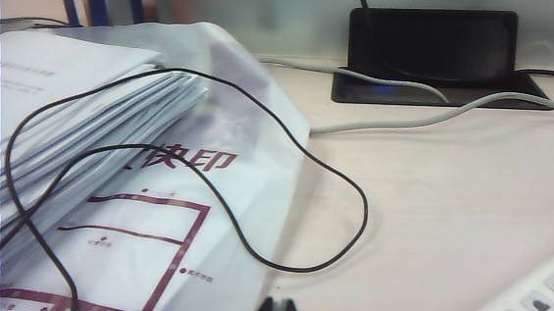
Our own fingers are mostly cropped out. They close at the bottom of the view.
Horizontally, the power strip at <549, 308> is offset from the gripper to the right.
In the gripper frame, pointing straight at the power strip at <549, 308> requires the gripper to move down.
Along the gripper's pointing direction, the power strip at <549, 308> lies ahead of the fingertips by 10.0 cm.
